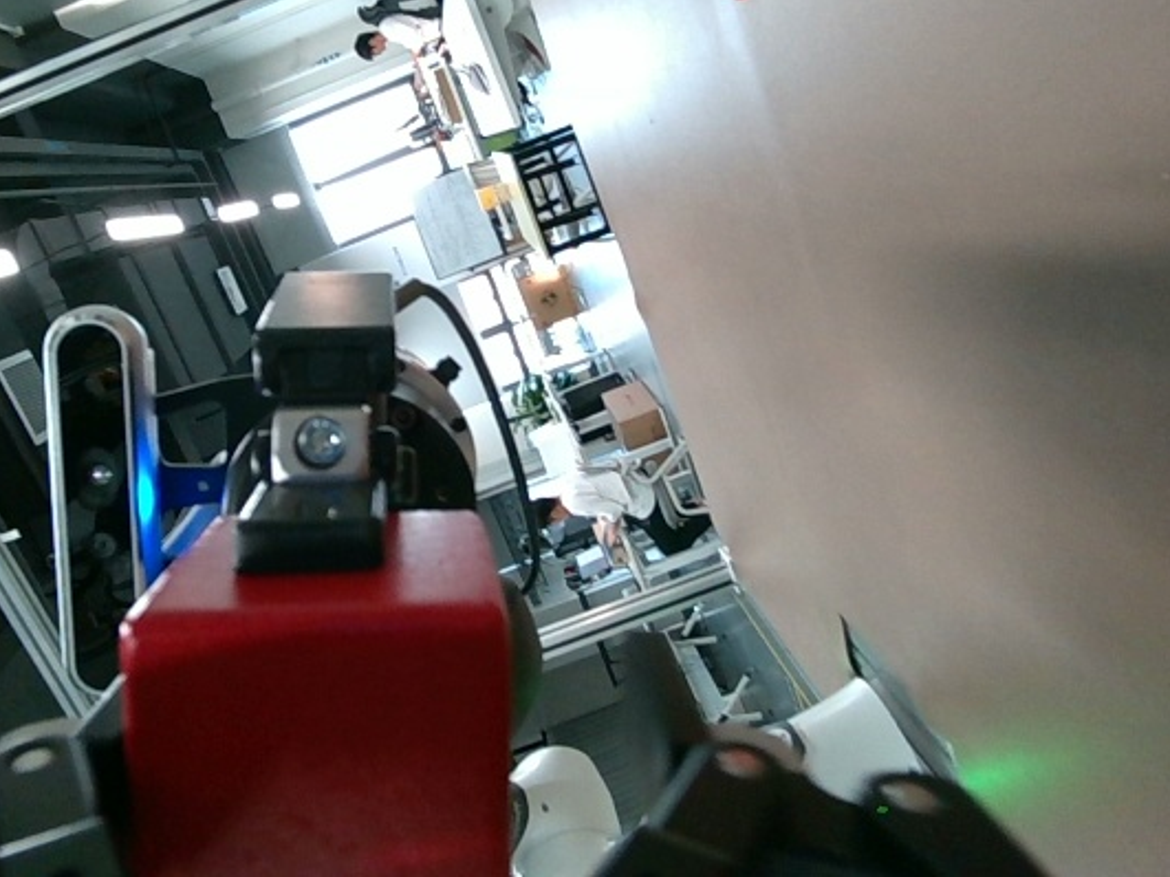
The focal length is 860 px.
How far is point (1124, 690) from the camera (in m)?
0.399
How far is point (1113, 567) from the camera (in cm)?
37.1
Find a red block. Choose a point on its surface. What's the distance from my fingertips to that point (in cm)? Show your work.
Where the fingertips would meet: pixel (423, 662), depth ~ 16.4 cm
Red block: pixel (320, 717), depth ~ 11.5 cm
Forward = object depth - fingertip depth = 11.5 - 16.4 = -4.9 cm
Right of the fingertips ~ -1.1 cm
Down from the fingertips ~ -1.0 cm
Total distance = sqrt(forward**2 + right**2 + down**2) = sqrt((-4.9)**2 + (-1.1)**2 + (-1.0)**2) = 5.1 cm
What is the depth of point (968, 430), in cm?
45.4
